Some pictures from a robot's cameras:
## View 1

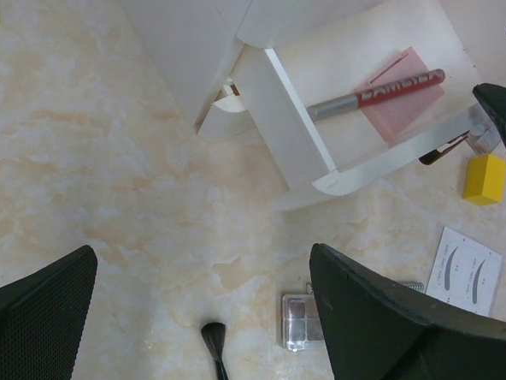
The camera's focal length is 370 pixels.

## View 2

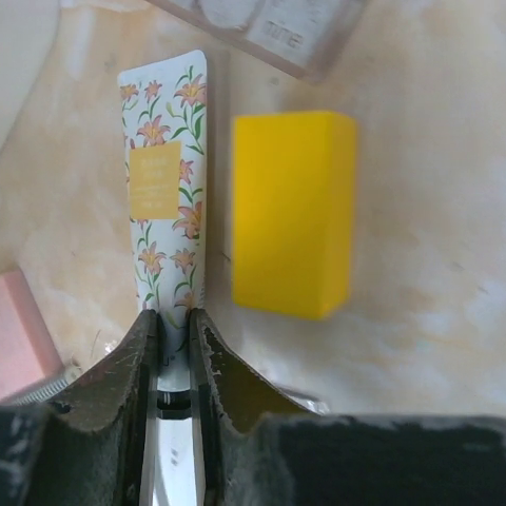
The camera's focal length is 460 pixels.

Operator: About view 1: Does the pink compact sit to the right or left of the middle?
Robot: right
